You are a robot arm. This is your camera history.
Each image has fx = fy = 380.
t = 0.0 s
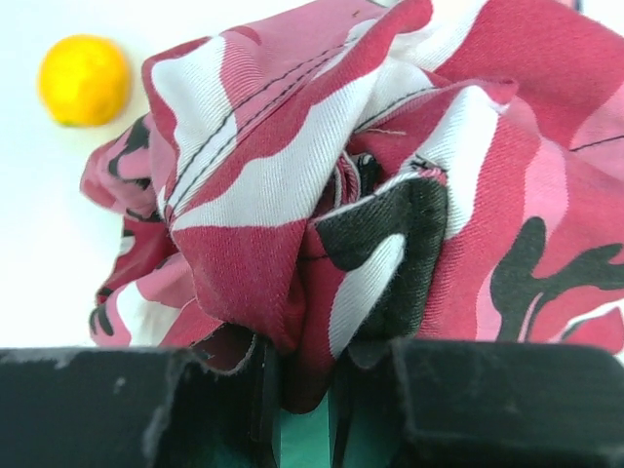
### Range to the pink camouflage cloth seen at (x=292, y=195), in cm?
Approx. 8.2 cm.

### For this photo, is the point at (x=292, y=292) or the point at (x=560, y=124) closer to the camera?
The point at (x=292, y=292).

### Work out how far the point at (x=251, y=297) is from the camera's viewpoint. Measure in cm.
Approx. 8.6 cm.

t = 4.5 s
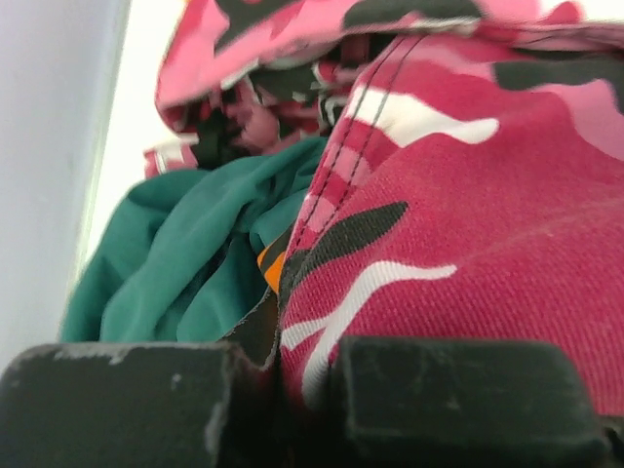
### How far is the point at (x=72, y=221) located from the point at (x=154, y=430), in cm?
Approx. 51.1 cm.

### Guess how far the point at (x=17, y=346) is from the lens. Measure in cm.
Approx. 44.0 cm.

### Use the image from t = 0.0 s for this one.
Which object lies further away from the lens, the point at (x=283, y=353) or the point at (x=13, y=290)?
The point at (x=13, y=290).

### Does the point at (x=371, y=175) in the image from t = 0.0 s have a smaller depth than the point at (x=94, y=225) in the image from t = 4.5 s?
Yes.

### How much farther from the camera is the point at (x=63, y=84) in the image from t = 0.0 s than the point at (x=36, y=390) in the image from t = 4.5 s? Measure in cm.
28.9 cm.

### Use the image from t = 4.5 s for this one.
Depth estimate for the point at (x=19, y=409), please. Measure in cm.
Approx. 3.1 cm.

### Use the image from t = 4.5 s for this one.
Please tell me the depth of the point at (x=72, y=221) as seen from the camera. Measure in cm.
Approx. 45.8 cm.

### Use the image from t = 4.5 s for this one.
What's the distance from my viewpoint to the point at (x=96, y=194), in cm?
Approx. 42.4 cm.

